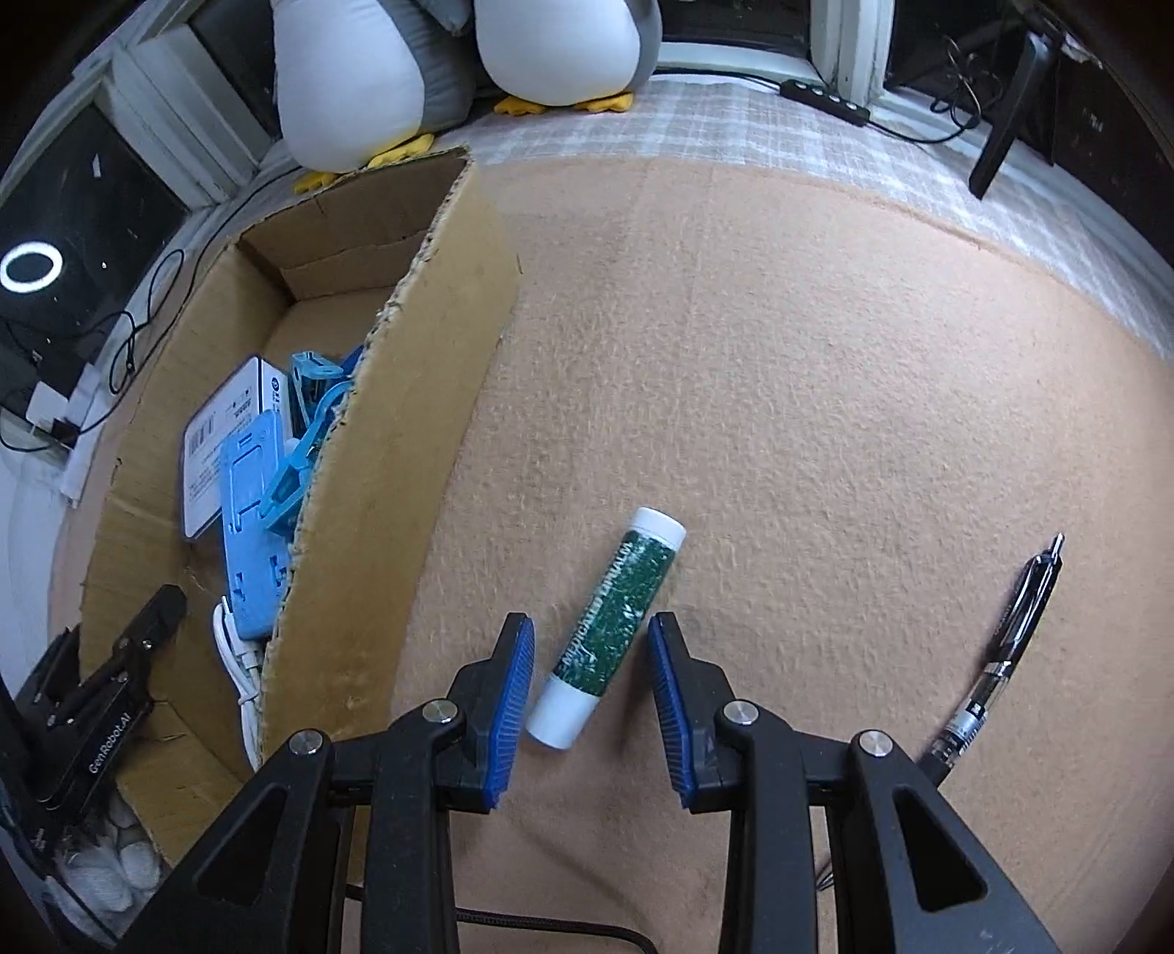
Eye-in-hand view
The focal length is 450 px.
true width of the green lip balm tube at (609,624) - 0.015 meters
